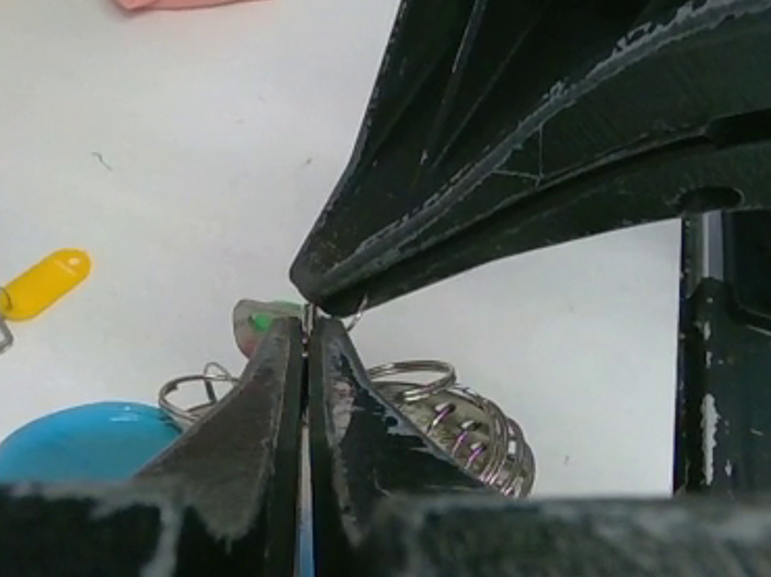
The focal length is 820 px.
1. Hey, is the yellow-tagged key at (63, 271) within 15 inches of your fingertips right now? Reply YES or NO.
YES
